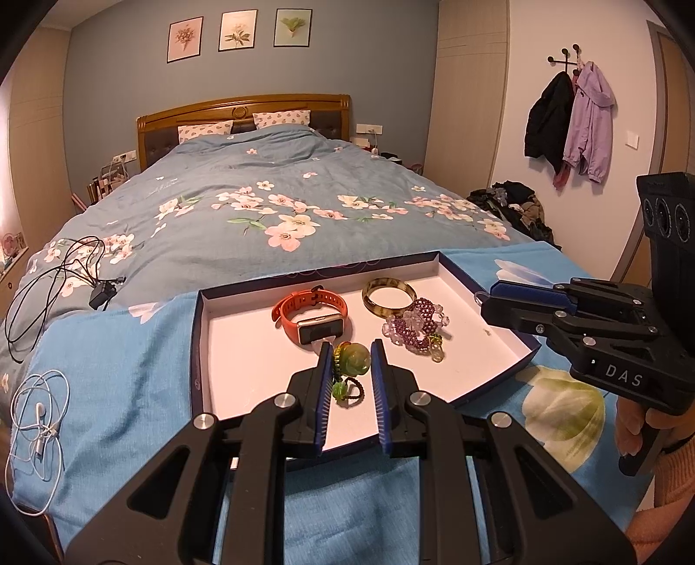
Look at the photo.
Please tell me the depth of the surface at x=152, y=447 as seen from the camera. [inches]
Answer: 5.1 inches
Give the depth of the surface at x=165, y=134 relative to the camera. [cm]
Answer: 146.9 centimetres
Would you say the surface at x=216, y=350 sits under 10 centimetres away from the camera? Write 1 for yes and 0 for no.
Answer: 0
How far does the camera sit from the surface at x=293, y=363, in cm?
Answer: 22.0 centimetres
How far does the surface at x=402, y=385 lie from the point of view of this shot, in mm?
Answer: 90 millimetres
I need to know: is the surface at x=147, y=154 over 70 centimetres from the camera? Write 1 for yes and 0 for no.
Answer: 1
